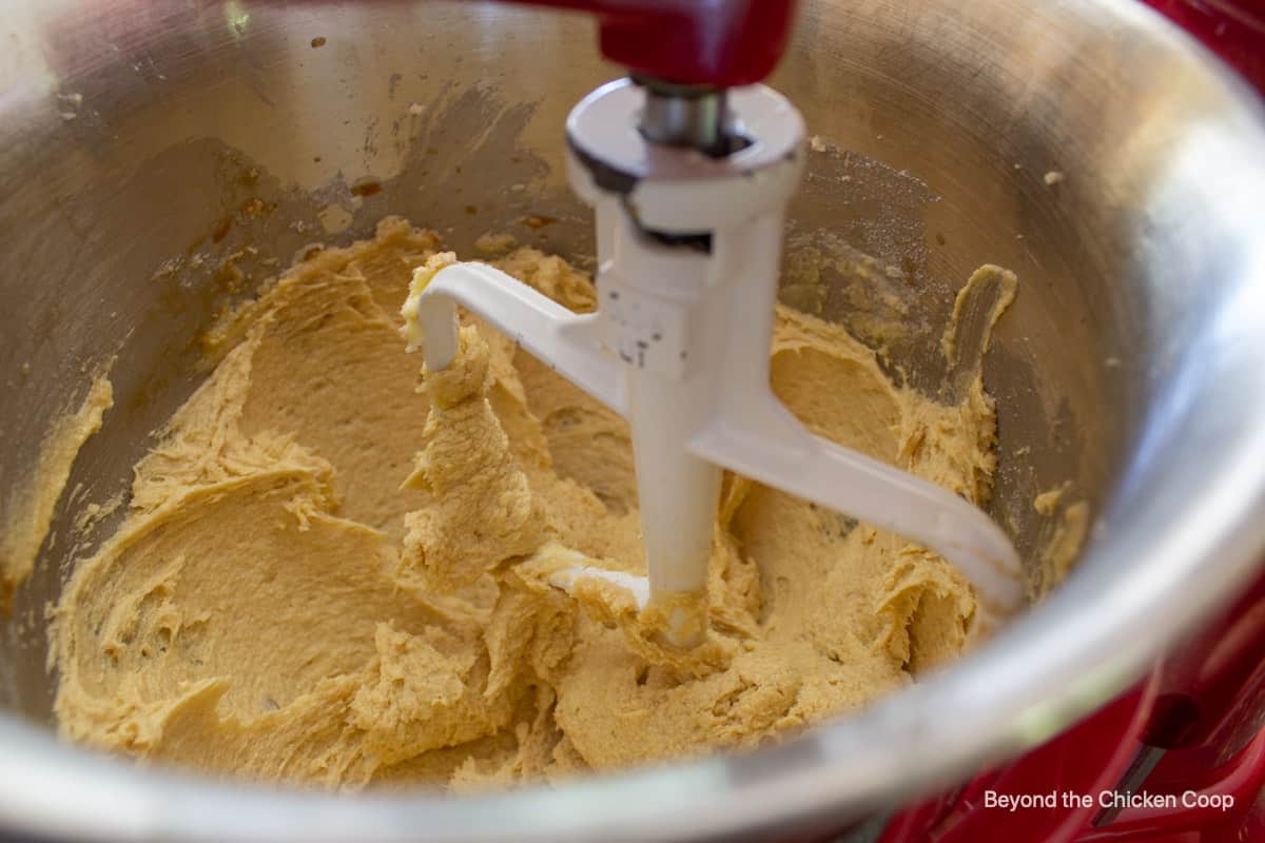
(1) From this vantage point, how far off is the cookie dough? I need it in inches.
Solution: 11.3 inches
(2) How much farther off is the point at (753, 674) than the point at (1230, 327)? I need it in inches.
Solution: 2.9 inches
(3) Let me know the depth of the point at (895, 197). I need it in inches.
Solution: 11.1 inches
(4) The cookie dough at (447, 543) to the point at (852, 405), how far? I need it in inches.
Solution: 3.4 inches
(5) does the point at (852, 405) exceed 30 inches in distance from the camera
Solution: no
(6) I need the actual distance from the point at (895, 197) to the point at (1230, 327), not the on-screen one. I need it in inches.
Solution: 3.6 inches
